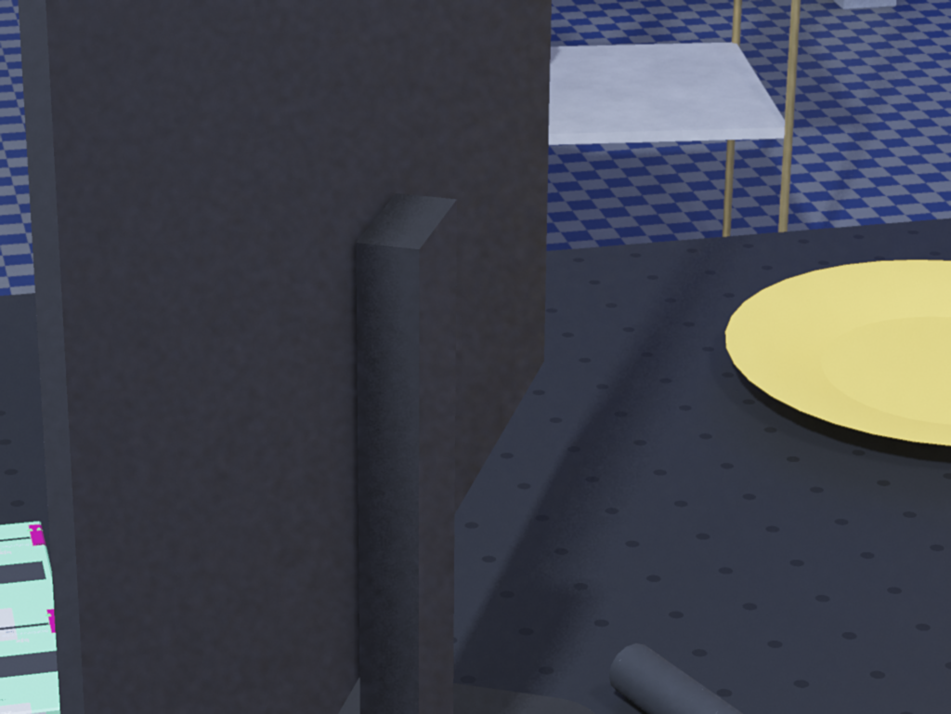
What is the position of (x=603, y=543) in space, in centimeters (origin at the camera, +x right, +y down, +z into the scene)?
(6.6, 9.6, 145.3)

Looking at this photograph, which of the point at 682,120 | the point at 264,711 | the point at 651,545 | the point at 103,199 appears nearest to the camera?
the point at 103,199

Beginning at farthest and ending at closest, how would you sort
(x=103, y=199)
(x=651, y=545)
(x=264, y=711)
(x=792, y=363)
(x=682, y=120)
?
(x=682, y=120) > (x=792, y=363) > (x=651, y=545) > (x=264, y=711) > (x=103, y=199)

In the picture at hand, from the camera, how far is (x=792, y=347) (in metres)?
1.660

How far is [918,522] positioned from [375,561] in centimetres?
44.2

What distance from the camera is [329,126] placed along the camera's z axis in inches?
40.51

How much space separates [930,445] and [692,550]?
188 millimetres

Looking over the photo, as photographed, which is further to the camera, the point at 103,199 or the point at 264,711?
the point at 264,711

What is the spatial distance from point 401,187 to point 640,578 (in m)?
0.352

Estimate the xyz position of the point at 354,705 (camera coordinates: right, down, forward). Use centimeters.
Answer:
(-5.5, 15.8, 128.6)

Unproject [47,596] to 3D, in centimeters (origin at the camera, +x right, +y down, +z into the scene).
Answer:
(-18.1, 10.1, 119.9)

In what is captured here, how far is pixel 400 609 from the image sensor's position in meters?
1.135

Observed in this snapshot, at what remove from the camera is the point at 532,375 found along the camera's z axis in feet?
4.675

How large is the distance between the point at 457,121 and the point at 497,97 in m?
0.072

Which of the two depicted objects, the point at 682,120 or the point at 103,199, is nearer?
the point at 103,199

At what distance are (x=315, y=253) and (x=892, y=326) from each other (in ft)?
2.429

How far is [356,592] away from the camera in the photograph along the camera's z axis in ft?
3.735

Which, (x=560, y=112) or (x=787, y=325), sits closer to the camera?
(x=787, y=325)

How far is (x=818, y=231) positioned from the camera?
6.082 ft

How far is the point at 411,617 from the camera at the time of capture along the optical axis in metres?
1.135

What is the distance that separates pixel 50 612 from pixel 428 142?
0.828 ft

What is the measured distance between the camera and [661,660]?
1.295 metres

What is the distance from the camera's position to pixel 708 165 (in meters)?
3.920
